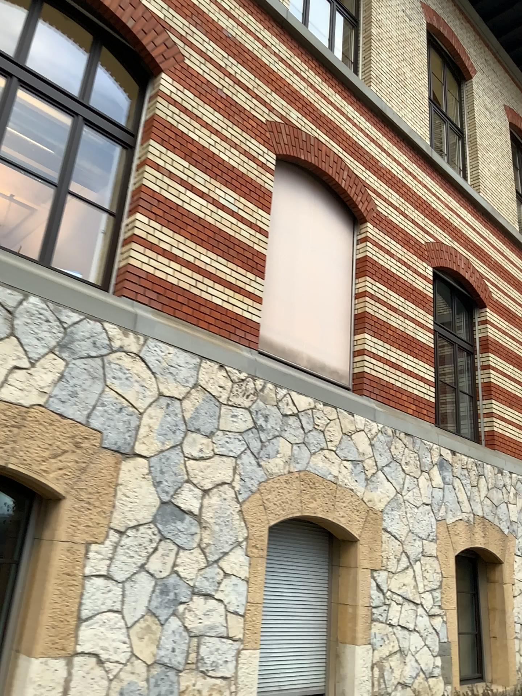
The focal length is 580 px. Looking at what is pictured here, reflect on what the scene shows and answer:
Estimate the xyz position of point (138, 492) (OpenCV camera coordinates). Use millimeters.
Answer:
(-896, 1119, 4270)

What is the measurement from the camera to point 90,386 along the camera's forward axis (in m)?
4.18

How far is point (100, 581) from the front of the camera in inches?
155

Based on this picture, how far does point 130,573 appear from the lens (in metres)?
4.10

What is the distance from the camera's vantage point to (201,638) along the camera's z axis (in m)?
4.38

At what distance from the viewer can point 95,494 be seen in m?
4.03

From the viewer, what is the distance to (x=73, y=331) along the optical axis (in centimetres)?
417

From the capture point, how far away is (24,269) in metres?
4.11

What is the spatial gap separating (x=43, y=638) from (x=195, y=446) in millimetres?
1717

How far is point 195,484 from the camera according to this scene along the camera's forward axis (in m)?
4.65

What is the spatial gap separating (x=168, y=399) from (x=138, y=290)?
100cm

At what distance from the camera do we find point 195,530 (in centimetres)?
455

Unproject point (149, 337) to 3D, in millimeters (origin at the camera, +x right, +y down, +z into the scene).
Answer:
(-887, -28, 4641)

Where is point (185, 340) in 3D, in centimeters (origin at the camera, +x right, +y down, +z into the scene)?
(-64, -1, 491)
